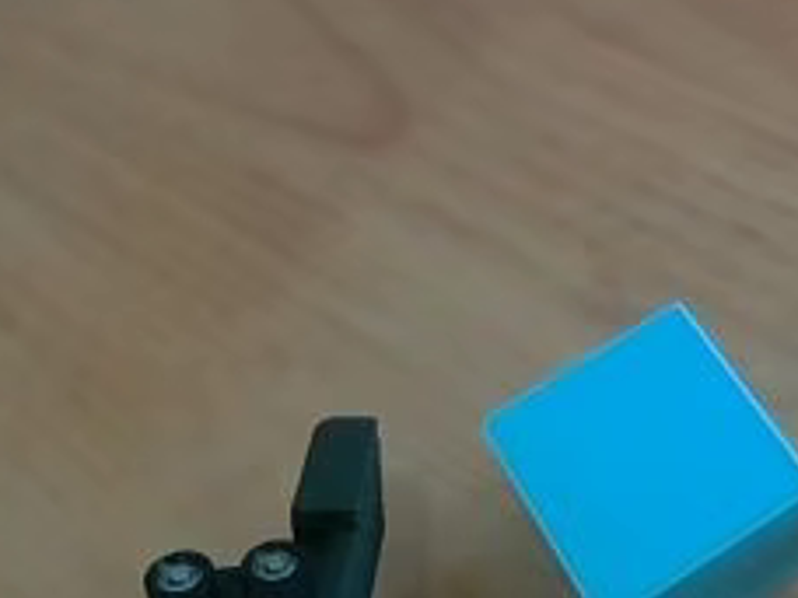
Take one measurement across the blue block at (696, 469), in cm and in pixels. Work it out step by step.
Real span ≈ 3.0 cm
Opposite edges: (557, 553), (773, 424)
Span in the image = √((773 - 557)² + (553 - 424)²) = 252 px
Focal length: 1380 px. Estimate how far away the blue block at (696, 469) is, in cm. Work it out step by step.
Depth = focal length × real span / span in the image = 1380 × 3.0 / 252 = 16.4 cm
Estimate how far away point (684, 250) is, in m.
0.217
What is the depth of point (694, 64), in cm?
23.8
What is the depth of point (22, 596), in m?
0.198
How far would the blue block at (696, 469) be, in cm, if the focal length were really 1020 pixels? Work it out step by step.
Depth = focal length × real span / span in the image = 1020 × 3.0 / 252 = 12.1 cm
